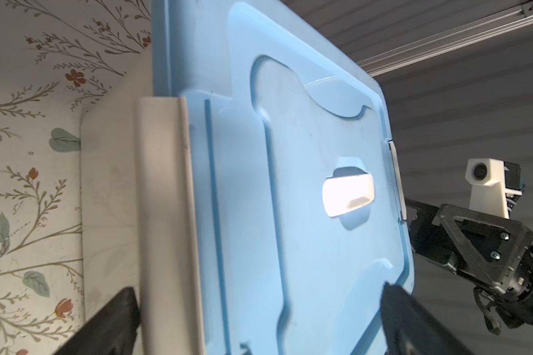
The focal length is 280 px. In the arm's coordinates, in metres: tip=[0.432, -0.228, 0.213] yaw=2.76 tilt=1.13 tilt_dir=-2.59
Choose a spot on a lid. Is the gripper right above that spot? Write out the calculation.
Lid: pixel (285, 107)
Going straight down, the gripper lands at: (225, 299)
Gap right in the image ≈ 0.038 m
Gap up in the image ≈ 0.088 m
Image right, in the arm's axes = (cos(yaw), sin(yaw)) = (cos(2.76), sin(2.76)) = (-0.928, 0.372)
Image up, in the arm's axes = (-sin(yaw), cos(yaw)) = (-0.372, -0.928)
Move = gap right · image right + gap up · image up = 0.038 · (-0.928, 0.372) + 0.088 · (-0.372, -0.928) = (-0.068, -0.068) m
Goal = tip + move = (0.432, -0.228) + (-0.068, -0.068) = (0.364, -0.296) m
Length of the move = √((-0.068)² + (-0.068)²) = 0.096 m
Lined up (within 0.02 m)? 0.096 ≥ 0.02, so no
